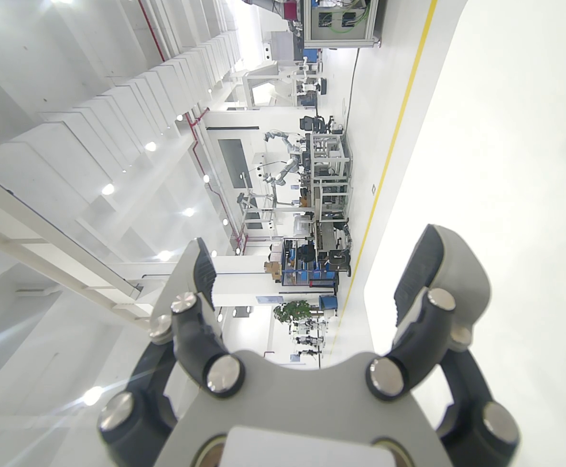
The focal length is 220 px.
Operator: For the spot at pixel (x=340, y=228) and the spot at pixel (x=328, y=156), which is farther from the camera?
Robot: spot at pixel (x=340, y=228)
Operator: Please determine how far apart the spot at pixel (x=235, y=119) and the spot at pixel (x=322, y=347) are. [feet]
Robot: 28.7
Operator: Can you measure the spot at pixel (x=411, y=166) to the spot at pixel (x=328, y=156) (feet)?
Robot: 13.6
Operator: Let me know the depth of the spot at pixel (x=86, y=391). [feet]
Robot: 16.1
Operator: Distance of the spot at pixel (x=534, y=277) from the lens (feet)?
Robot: 0.7
